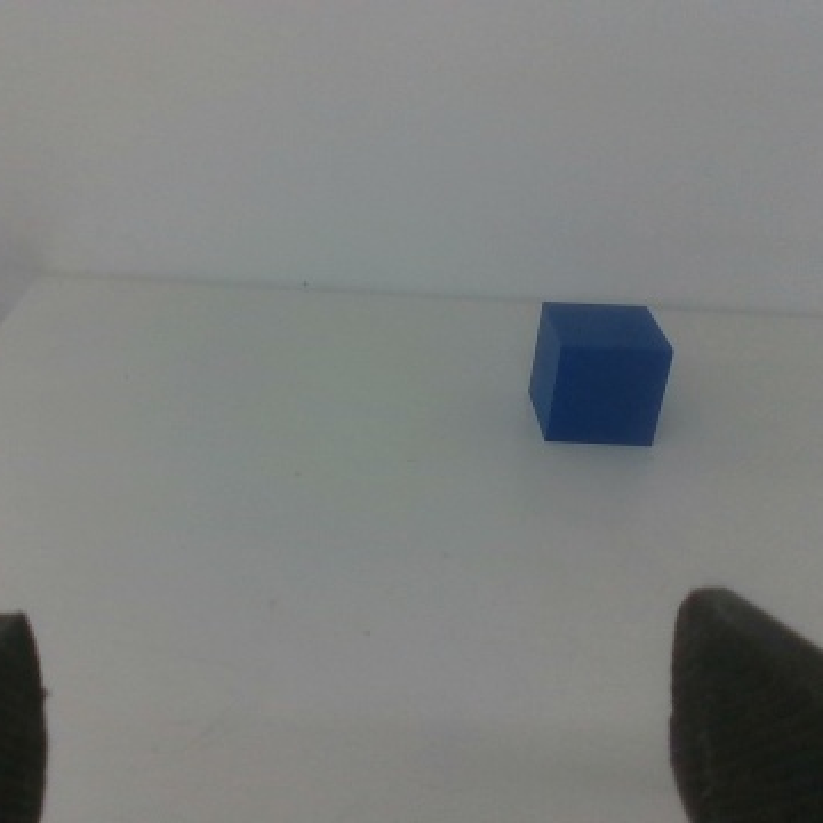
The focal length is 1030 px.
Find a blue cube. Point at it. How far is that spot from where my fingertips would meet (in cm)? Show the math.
Where the fingertips would meet: at (377, 665), depth ≈ 11.9 cm
Blue cube: at (604, 353), depth ≈ 46.2 cm
Ahead = object depth - fingertip depth = 46.2 - 11.9 = 34.3 cm
Right of the fingertips ≈ 11.2 cm
Down from the fingertips ≈ -5.7 cm
Distance = sqrt(ahead^2 + right^2 + down^2) = sqrt(34.3^2 + 11.2^2 + (-5.7)^2) = 36.5 cm
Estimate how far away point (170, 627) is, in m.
0.37
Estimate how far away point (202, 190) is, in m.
0.62
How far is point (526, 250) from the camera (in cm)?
62.5
